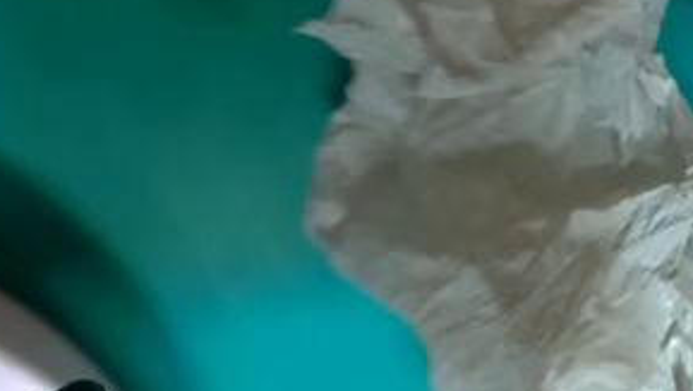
At what distance from the camera does the surface at (552,253) appear? Use a full sentence. Answer: The surface at (552,253) appears at a camera distance of 111 mm.
Depth estimate for the surface at (312,346), please. Use a full sentence. Answer: The surface at (312,346) lies at roughly 169 mm from the camera.
Is it the surface at (183,219) or the surface at (128,377) that's farther from the camera? Use a full sentence. Answer: Measured from the camera, the farther of the surface at (183,219) and the surface at (128,377) is the surface at (128,377).
How far off is the surface at (77,373) from whoever took this picture? Use a full sentence. Answer: The surface at (77,373) is at a depth of 156 mm.
Let me check the distance from the surface at (413,94) to the surface at (552,253). Reply in plain English. Answer: Straight-line distance, the surface at (413,94) to the surface at (552,253): 30 mm.
Straight-line distance, the surface at (312,346) to the surface at (77,373)? Use a full sentence. Answer: In the real scene, the surface at (312,346) and the surface at (77,373) are separated by 46 mm, point to point.
Say the depth of the surface at (639,236). Use a full sentence. Answer: From the viewpoint of this photo, the surface at (639,236) is 111 mm away.
how far is the surface at (639,236) from the surface at (128,377) in real life
Use a full sentence. Answer: A straight line from the surface at (128,377) to the surface at (639,236) would be 114 mm long.
